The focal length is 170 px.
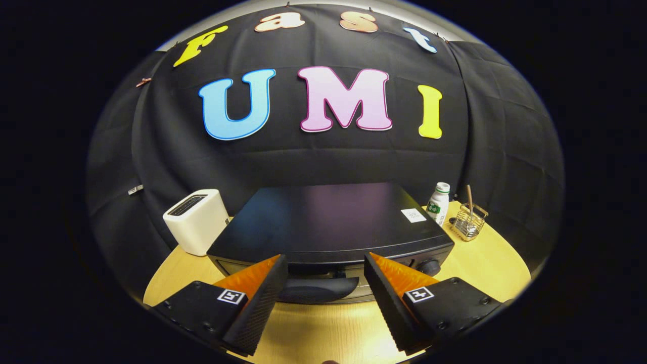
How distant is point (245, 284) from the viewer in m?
0.080

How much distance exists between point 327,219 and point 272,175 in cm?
45.6

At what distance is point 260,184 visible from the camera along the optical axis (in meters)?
0.622

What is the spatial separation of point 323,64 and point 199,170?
27.49 inches

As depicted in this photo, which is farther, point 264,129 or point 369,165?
point 369,165

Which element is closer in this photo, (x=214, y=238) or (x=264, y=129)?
(x=214, y=238)

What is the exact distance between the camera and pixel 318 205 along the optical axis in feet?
0.889

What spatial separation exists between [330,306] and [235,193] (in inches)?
23.38

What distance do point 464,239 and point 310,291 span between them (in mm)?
500

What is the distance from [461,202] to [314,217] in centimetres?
107.9

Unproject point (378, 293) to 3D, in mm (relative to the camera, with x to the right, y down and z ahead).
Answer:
(35, 84, 89)

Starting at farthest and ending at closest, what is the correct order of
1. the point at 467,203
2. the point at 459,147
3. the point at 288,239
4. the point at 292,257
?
1. the point at 459,147
2. the point at 467,203
3. the point at 288,239
4. the point at 292,257

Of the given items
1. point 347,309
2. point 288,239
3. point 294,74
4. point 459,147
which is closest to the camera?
point 288,239

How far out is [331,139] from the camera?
1.967 ft

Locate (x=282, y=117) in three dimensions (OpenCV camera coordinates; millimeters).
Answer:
(-165, -298, 534)

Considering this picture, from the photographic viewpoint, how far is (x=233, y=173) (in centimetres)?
58.2

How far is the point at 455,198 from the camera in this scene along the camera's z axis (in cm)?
87.3

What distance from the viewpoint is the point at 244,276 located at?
91mm

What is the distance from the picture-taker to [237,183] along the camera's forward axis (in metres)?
0.601

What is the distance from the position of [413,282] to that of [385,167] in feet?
2.148

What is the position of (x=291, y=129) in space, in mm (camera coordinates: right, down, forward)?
(-133, -247, 560)

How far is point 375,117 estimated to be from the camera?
587 millimetres

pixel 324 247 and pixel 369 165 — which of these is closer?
pixel 324 247
